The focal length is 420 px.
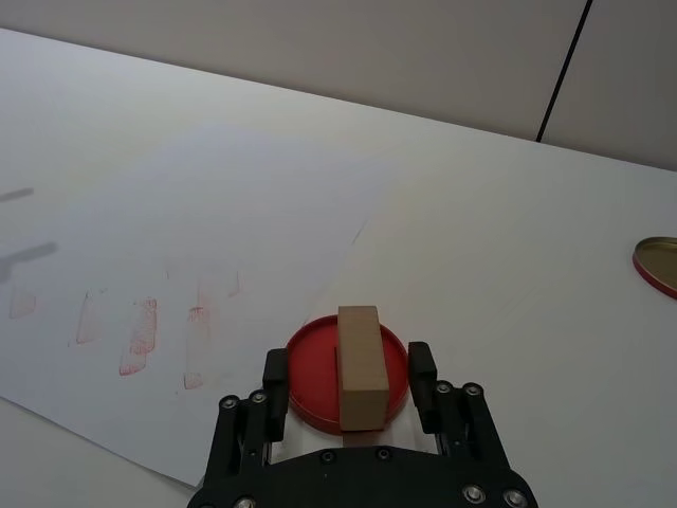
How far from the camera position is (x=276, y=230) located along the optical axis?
1.014ft

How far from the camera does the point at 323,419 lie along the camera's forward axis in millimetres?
181

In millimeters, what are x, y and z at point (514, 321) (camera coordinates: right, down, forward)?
(107, 41, 254)

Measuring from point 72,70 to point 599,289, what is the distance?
0.61m

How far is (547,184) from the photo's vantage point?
36.6 centimetres

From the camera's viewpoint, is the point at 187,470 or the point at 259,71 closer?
the point at 187,470

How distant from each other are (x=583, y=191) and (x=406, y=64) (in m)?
0.23

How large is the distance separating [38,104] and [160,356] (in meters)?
0.38

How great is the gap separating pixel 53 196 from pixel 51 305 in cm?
12.1

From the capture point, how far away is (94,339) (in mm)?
231

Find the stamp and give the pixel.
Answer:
(359, 365)

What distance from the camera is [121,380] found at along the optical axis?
0.698ft

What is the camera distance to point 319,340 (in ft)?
0.71

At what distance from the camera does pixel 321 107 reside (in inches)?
18.31

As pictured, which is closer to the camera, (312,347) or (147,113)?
(312,347)

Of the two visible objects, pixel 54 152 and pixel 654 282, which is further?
pixel 54 152

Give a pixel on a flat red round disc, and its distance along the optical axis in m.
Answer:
[312, 355], 0.208 m

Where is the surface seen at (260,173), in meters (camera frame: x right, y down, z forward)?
(-0.069, -0.070, 0.360)

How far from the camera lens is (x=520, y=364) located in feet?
0.75
